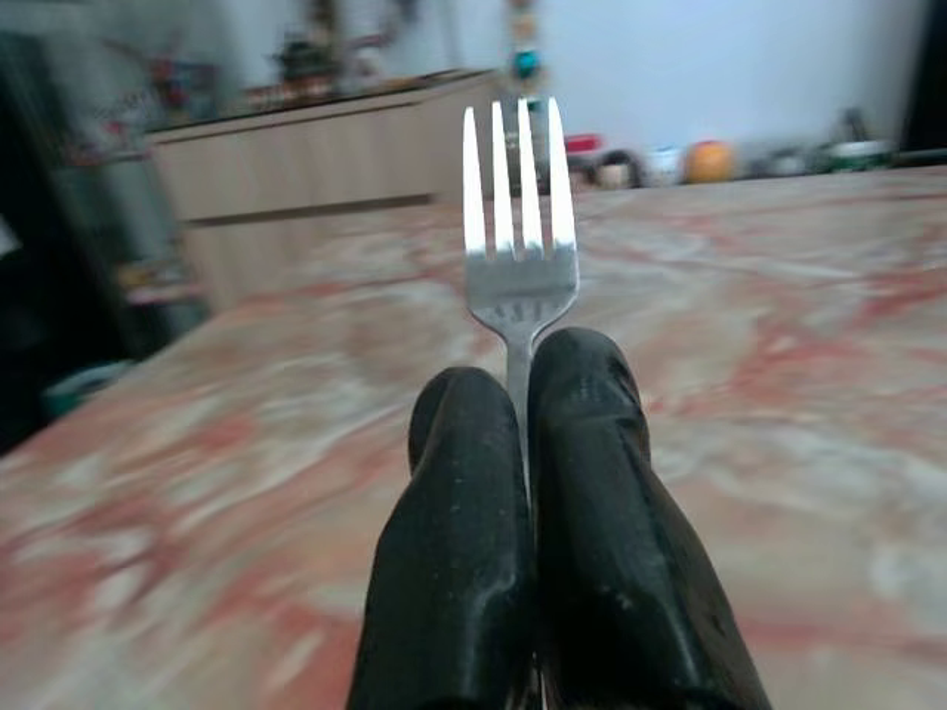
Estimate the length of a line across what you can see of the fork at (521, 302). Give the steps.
Physical size ≈ 2.1 cm
Opposite edges: (468, 305), (573, 300)
Size in the image = √((573 - 468)² + (305 - 300)²) = 105 px
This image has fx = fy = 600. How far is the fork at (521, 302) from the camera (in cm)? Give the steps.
Distance = focal length · physical size / size in the image = 600 · 2.1 / 105 = 12.0 cm
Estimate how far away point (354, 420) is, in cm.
39.2
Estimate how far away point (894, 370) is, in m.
0.35
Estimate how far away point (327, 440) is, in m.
0.38
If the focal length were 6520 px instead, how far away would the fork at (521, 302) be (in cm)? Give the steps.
Distance = focal length · physical size / size in the image = 6520 · 2.1 / 105 = 130.4 cm
